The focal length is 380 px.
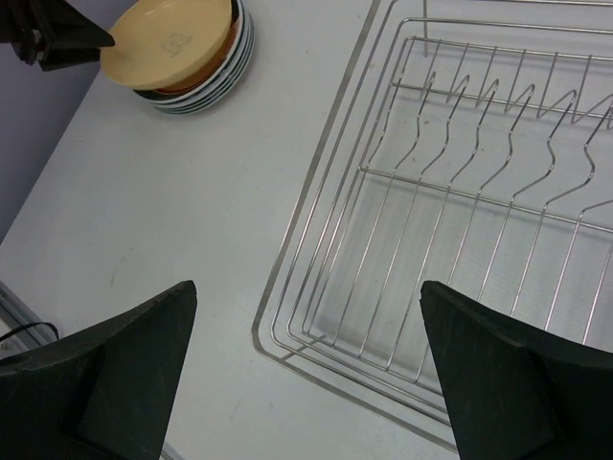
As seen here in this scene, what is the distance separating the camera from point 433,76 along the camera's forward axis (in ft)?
1.441

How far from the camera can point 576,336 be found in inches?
13.42

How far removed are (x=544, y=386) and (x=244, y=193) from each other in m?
0.451

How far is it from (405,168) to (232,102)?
0.268 meters

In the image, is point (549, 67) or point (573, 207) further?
point (549, 67)

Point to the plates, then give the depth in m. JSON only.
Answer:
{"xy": [204, 94], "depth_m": 0.504}

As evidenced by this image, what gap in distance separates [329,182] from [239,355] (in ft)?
0.764

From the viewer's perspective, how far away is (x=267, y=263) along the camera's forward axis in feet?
1.514

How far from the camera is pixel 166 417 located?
0.389ft

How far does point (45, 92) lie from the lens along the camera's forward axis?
0.637 metres

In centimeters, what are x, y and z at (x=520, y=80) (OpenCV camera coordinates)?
(22.8, -16.5, 40.7)

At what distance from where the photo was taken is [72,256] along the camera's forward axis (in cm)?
57.5

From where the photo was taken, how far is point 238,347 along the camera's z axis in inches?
17.73

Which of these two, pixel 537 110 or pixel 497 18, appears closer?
pixel 537 110

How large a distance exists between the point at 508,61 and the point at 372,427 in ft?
1.385

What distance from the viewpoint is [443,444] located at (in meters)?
0.359

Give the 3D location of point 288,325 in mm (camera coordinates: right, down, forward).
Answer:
(-26, 107, 433)

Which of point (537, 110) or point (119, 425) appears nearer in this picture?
point (119, 425)
